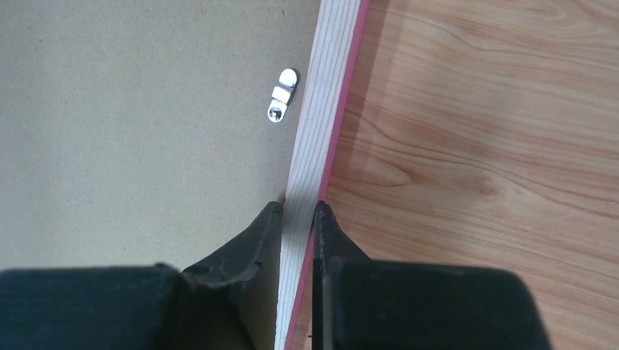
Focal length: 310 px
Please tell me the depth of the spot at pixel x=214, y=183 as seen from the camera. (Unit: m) 0.168 m.
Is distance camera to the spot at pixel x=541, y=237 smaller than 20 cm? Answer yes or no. Yes.
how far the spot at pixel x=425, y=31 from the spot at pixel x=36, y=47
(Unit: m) 0.204 m.
